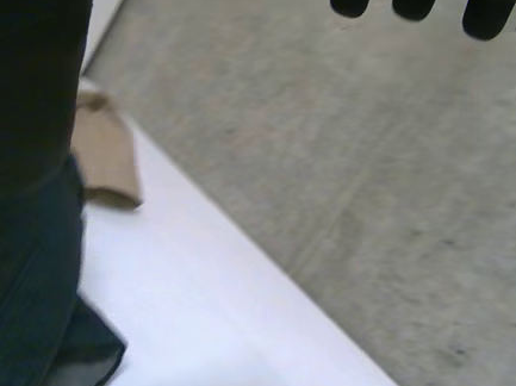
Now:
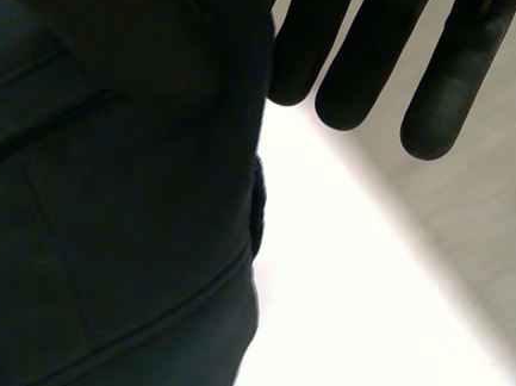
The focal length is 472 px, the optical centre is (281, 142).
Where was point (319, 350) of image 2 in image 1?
out of view
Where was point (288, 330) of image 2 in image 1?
out of view
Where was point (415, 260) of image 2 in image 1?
out of view
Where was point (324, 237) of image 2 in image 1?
out of view
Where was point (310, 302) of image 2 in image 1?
out of view
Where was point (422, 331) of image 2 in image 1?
out of view
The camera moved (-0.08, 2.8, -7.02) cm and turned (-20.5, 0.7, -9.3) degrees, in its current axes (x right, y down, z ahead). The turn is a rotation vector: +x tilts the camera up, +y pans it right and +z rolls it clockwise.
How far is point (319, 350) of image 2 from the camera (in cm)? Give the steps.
Same point in image 1: out of view, so can't triangulate
Depth by eye: about 39.4 cm
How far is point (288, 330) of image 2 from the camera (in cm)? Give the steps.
Same point in image 1: out of view, so can't triangulate
Depth by eye: about 38.5 cm
